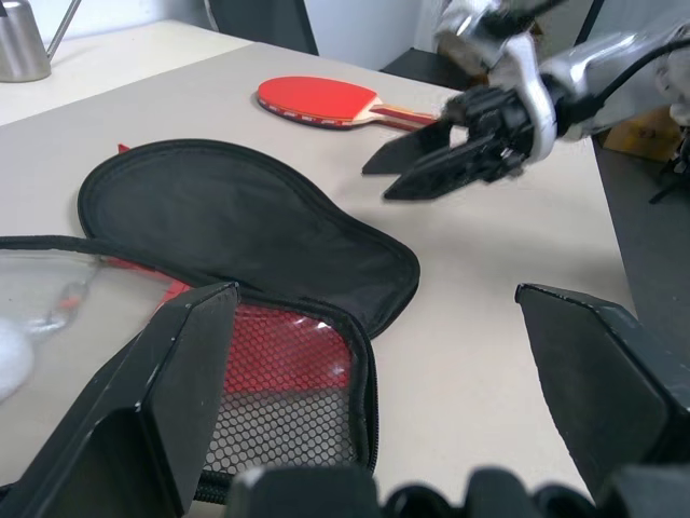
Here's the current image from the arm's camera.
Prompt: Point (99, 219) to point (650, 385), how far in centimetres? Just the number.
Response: 33.5

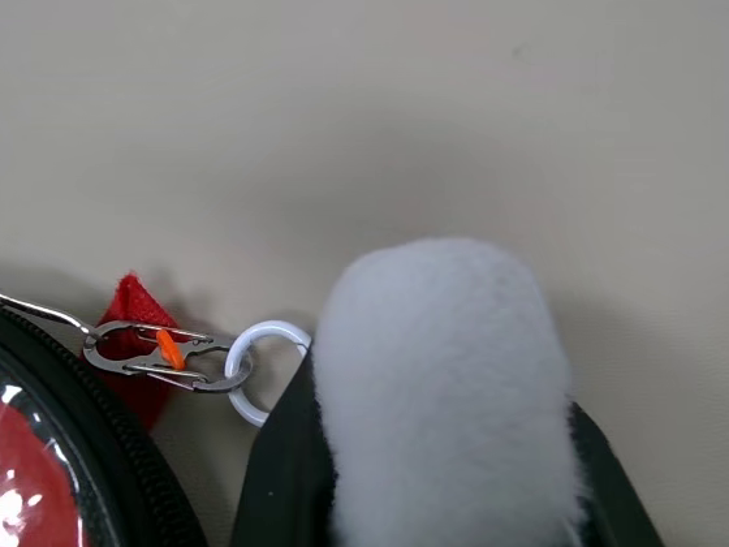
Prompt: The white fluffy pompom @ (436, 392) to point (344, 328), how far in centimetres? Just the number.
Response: 1.6

